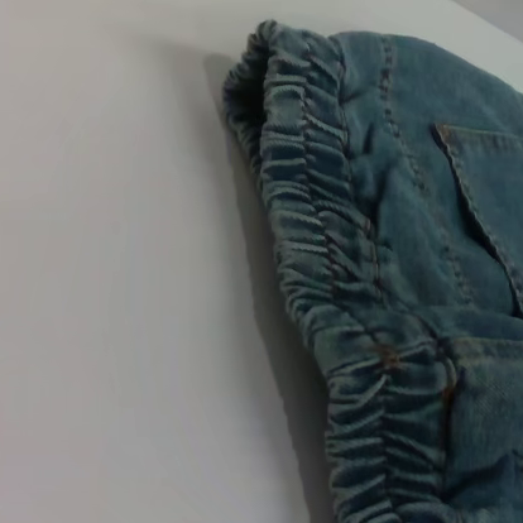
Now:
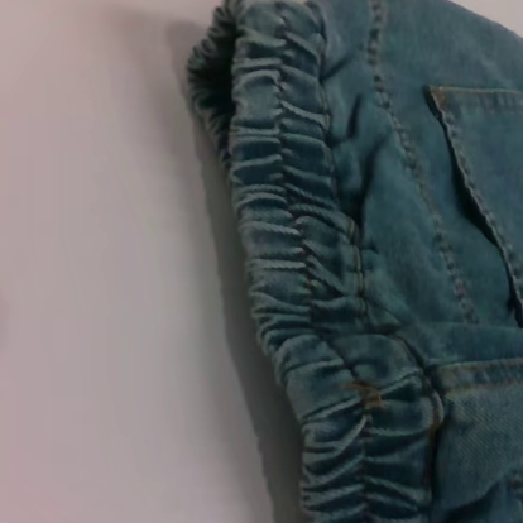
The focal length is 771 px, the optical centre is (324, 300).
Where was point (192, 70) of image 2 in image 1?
[227, 90]
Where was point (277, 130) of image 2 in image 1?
[302, 138]
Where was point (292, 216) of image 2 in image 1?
[315, 210]
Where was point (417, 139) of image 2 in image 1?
[425, 165]
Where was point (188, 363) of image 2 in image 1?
[223, 330]
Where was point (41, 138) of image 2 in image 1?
[99, 133]
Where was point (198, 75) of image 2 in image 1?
[233, 95]
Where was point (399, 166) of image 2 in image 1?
[409, 184]
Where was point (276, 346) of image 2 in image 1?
[303, 312]
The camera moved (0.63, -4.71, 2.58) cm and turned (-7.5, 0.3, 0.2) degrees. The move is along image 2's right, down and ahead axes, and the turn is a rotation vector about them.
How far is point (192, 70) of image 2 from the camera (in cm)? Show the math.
In image 1: (227, 90)
Lens distortion: small
Without the rotation = (227, 90) rotated by (7.5, -0.3, -0.2) degrees = (217, -23)
Shift in y = -23 - 70 = -93 px
Pixels from centre = -23 - 300 = -323 px
Depth = (focal length * move down - pixels from centre * move ahead) / shift = (771 * (-4.71) - (-323) * 2.58) / (-93) = (-3631.41 - (-833.34)) / (-93) = -2798.07 / (-93) = 30.1 cm
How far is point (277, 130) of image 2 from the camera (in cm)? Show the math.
In image 1: (302, 138)
Lens distortion: small
Without the rotation = (302, 138) rotated by (7.5, -0.3, -0.2) degrees = (296, 29)
Shift in y = 29 - 130 = -101 px
Pixels from centre = 29 - 300 = -271 px
Depth = (focal length * move down - pixels from centre * move ahead) / shift = (771 * (-4.71) - (-271) * 2.58) / (-101) = (-3631.41 - (-699.18)) / (-101) = -2932.23 / (-101) = 29.0 cm
